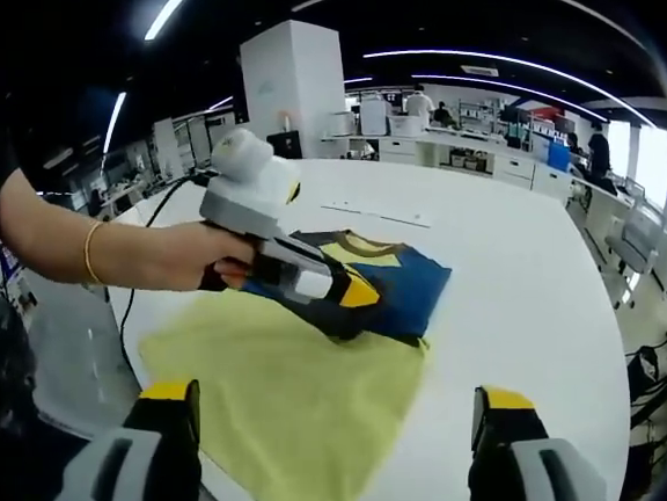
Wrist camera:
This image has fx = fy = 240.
farther one between pixel (437, 143) and pixel (178, 422) = Pixel (437, 143)
garment pixel = (396, 278)
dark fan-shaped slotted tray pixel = No dark fan-shaped slotted tray visible
estimated depth of pixel (330, 407) = 0.204 metres
